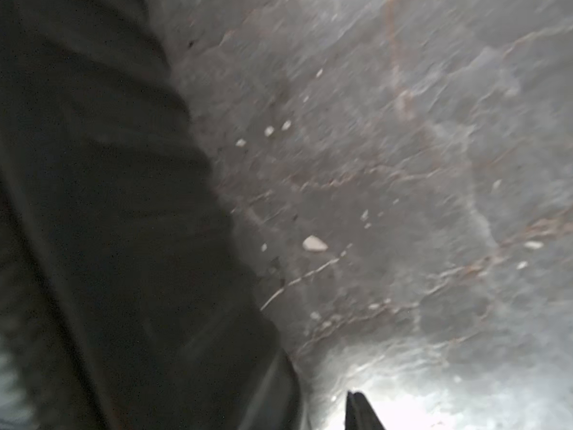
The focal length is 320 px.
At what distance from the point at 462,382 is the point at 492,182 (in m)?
0.067

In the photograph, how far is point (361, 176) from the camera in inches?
4.73

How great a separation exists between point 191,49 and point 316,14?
5.5cm

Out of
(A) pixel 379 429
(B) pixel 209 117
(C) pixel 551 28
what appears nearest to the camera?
(A) pixel 379 429

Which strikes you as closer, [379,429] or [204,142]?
[379,429]

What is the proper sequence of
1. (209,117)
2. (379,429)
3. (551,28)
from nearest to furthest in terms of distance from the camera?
1. (379,429)
2. (551,28)
3. (209,117)

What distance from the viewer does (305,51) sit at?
0.412ft

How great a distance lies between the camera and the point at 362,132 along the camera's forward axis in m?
0.120

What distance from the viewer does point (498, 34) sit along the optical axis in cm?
10.4

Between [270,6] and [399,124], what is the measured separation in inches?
2.65

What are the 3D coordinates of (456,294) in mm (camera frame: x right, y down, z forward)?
(60, 26, 111)

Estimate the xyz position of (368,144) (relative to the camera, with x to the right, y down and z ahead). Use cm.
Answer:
(3.1, -2.4, 11.9)

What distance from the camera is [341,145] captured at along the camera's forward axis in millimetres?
122

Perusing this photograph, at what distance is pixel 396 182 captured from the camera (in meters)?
0.116

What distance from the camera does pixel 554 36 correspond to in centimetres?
9.9

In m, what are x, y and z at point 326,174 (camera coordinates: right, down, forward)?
(0.016, -0.015, 0.124)

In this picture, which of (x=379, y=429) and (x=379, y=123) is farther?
(x=379, y=123)

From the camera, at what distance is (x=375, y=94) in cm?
11.8

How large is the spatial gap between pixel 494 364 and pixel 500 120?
78 millimetres

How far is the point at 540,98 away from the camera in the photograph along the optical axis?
3.97 inches

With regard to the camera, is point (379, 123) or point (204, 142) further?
point (204, 142)

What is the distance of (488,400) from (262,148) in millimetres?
120

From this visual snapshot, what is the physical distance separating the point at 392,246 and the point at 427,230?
0.044ft
